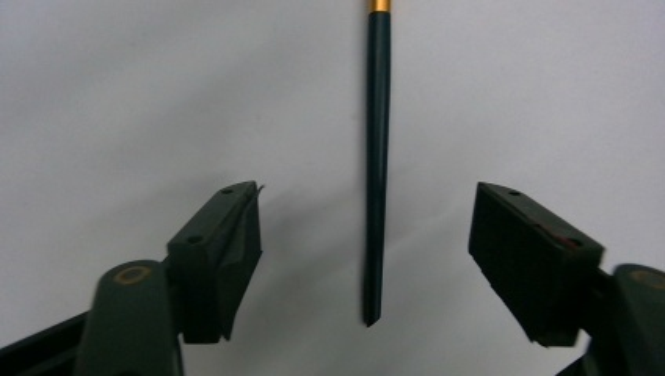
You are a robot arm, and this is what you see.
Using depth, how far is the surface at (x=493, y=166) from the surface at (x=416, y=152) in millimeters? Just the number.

31

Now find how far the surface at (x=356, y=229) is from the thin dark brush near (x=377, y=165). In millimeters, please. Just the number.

24

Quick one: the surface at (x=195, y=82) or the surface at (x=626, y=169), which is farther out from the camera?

surface at (x=626, y=169)

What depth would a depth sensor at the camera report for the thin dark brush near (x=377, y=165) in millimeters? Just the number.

118

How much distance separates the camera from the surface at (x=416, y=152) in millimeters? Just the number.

123

